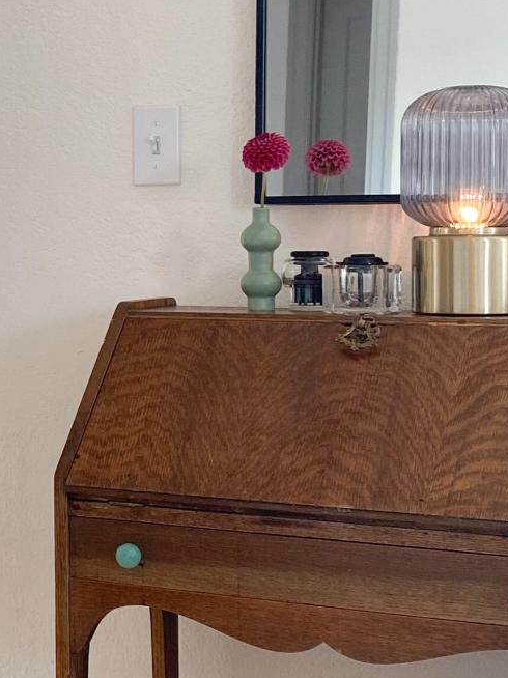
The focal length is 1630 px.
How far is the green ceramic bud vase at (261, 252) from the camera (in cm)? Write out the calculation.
Edge pixels: (261, 204), (261, 312)
True size ≈ 15.2 cm
Size in pixels = 312 - 204 = 108 px
Distance from the camera = focal length · true size / size in pixels = 1630 · 15.2 / 108 = 229.4 cm
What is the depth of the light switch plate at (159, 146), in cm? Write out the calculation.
Edge pixels: (156, 107), (156, 186)
True size ≈ 12.1 cm
Size in pixels = 186 - 107 = 79 px
Distance from the camera = focal length · true size / size in pixels = 1630 · 12.1 / 79 = 249.7 cm
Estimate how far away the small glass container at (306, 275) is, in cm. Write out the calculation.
Edge pixels: (306, 249), (306, 307)
True size ≈ 8.2 cm
Size in pixels = 307 - 249 = 58 px
Distance from the camera = focal length · true size / size in pixels = 1630 · 8.2 / 58 = 230.4 cm
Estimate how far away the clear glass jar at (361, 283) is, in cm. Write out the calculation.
Edge pixels: (331, 283), (403, 283)
True size ≈ 9.7 cm
Size in pixels = 403 - 331 = 72 px
Distance from the camera = focal length · true size / size in pixels = 1630 · 9.7 / 72 = 219.6 cm
